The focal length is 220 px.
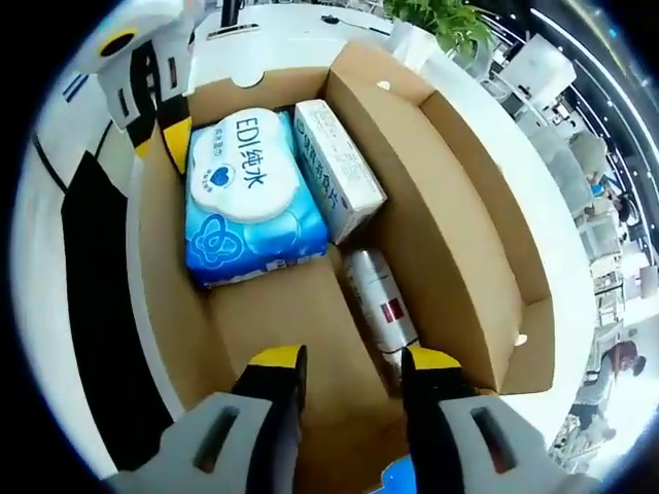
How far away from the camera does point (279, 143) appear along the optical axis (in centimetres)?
14.0

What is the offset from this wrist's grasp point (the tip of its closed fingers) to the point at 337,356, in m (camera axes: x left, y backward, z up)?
(0.019, -0.036, -0.030)

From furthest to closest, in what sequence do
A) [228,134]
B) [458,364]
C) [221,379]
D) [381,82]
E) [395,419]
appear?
[381,82] > [395,419] > [228,134] > [221,379] > [458,364]

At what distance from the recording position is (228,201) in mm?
117

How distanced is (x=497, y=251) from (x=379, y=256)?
0.136 meters

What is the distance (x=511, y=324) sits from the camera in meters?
0.147

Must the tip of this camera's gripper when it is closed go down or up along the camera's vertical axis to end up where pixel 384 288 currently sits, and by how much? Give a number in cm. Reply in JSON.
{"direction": "up", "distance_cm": 2.8}

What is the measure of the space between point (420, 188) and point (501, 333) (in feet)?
0.407

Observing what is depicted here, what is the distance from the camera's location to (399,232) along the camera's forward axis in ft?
0.481

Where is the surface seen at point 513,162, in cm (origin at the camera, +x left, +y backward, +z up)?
(-44.4, -41.4, 24.1)

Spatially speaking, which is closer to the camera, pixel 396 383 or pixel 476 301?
pixel 476 301

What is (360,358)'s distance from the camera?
16.8cm

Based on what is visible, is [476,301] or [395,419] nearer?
[476,301]

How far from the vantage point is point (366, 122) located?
0.140 metres

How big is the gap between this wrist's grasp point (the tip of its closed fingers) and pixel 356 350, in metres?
0.050

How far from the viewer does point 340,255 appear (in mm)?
192

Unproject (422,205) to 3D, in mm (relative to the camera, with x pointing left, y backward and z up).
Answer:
(-46, -122, 28)

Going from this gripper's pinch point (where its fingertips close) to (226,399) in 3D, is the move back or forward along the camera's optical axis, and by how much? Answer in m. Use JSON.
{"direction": "back", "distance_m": 0.076}

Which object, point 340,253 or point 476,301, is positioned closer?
point 476,301

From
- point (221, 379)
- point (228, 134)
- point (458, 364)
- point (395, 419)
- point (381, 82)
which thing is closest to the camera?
point (458, 364)

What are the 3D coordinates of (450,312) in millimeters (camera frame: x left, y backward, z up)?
(-66, -123, -38)

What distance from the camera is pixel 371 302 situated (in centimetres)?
15.8

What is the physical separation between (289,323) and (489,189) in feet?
0.831

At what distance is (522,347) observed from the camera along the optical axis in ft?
0.414

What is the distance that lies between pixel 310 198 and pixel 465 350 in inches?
5.74

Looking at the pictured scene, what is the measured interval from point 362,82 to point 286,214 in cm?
15.6
